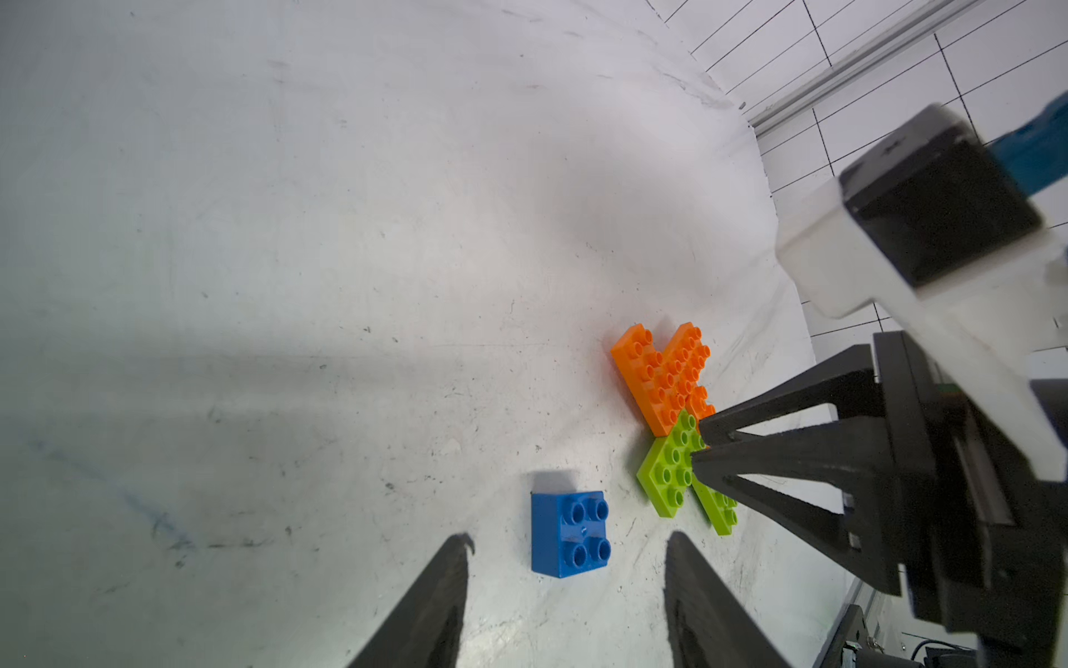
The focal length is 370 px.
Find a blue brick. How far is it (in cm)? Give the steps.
Position in the image: (569, 544)
Edge pixels: (531, 536), (605, 533)
Apparent size = √((605 − 531)² + (536 − 533)²) = 74 px
Actual size ≈ 3.6 cm
Distance = focal length × actual size ÷ apparent size = 370 × 3.6 ÷ 74 = 18.0 cm
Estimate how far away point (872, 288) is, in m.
0.100
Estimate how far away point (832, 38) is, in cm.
58.6
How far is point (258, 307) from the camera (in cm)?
12.5
